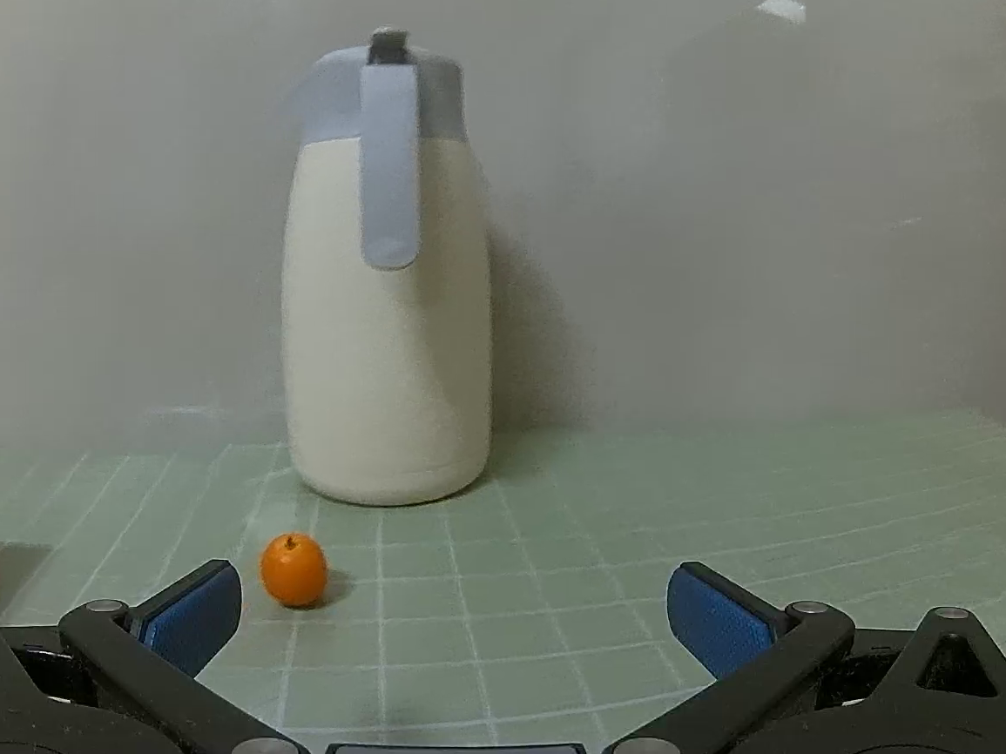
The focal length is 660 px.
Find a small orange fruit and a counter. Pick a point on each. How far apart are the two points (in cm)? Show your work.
Small orange fruit: pixel (294, 568), depth ~ 26.4 cm
Counter: pixel (632, 506), depth ~ 37.5 cm
Difference in the image plane ~ 17.4 cm
Depth difference = 37.5 - 26.4 = 11.1 cm
Distance = sqrt(difference in the image plane**2 + depth difference**2) = sqrt(17.4**2 + 11.1**2) = 20.6 cm
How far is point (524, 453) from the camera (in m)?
0.46
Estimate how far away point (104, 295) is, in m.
0.47
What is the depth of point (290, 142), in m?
0.46
